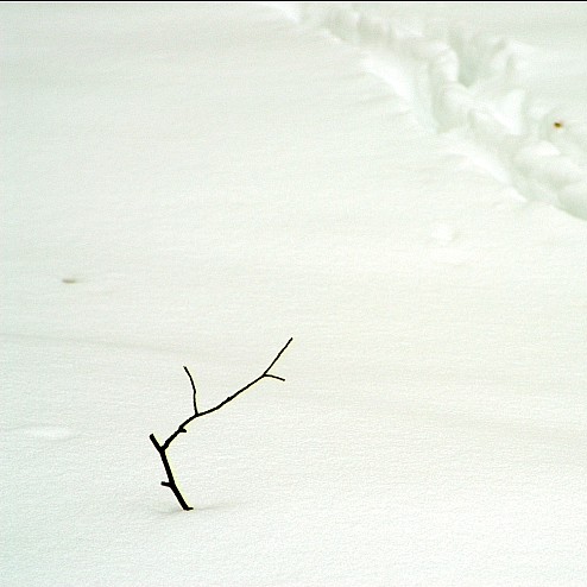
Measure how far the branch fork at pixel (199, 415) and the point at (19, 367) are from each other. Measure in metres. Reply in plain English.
The 3D distance between the branch fork at pixel (199, 415) and the point at (19, 367) comes to 0.79 meters.
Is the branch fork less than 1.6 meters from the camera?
No
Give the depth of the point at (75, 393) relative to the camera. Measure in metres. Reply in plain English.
The point at (75, 393) sits 3.30 meters from the camera.
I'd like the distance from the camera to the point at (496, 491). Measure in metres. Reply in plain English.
The point at (496, 491) is at a depth of 2.98 meters.
